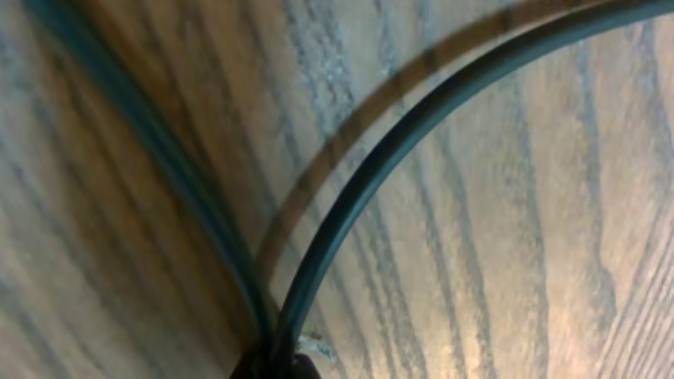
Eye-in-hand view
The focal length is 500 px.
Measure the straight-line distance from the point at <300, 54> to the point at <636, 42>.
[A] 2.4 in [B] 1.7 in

A

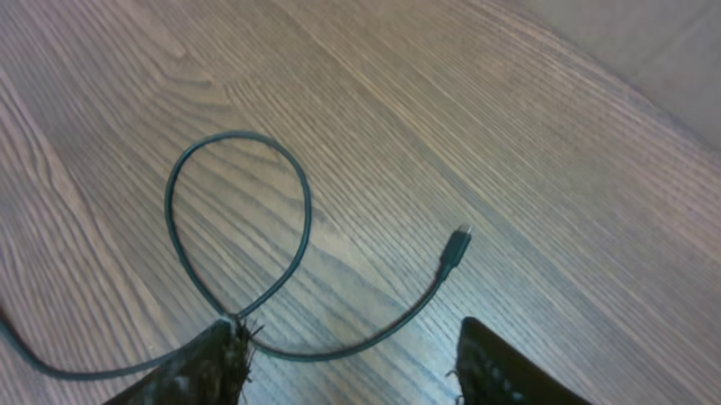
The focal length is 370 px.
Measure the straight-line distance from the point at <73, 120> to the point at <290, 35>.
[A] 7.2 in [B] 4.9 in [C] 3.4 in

A

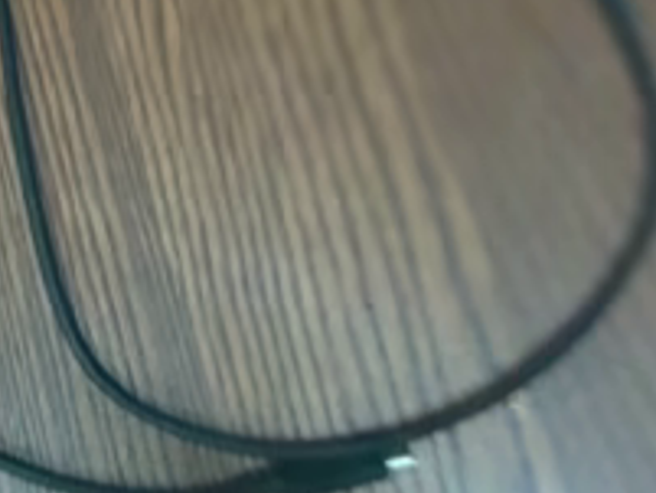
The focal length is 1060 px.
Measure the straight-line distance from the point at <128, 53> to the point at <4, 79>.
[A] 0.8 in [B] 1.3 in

B

